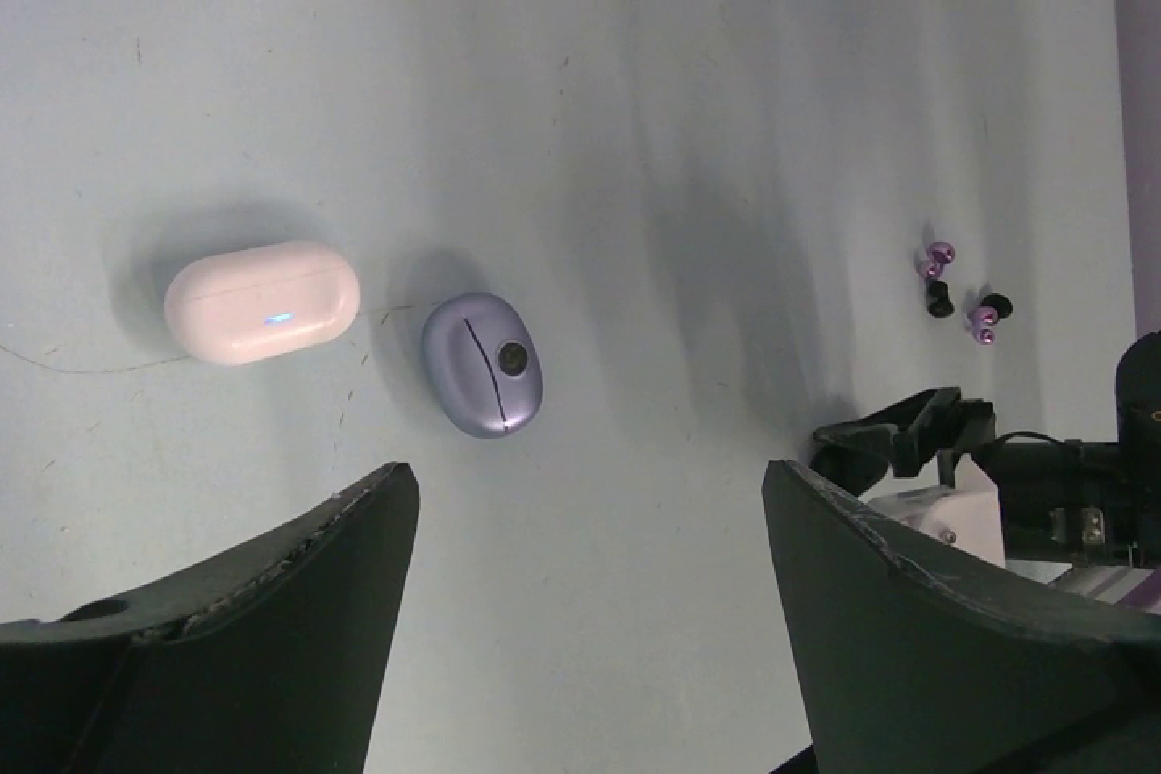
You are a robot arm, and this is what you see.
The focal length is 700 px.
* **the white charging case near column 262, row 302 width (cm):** 3.9
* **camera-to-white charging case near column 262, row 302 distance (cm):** 24.6
